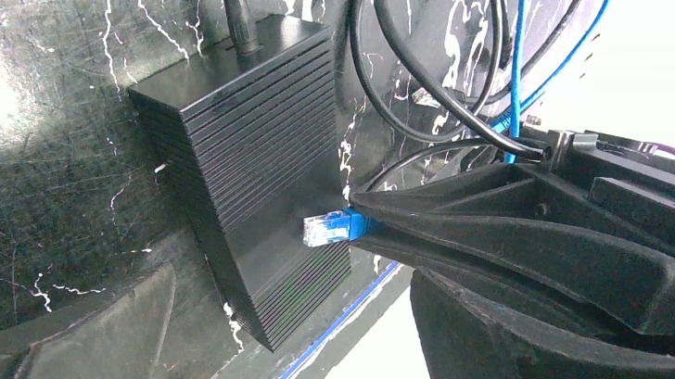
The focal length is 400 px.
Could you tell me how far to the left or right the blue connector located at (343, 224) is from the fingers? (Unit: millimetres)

23 millimetres right

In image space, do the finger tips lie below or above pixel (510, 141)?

below

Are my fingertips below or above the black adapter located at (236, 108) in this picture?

below

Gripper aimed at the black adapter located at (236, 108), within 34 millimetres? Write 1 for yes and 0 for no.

0

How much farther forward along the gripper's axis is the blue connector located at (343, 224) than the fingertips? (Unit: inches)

1.4 inches

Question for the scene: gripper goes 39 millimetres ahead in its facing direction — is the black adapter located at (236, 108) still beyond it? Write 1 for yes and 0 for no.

0

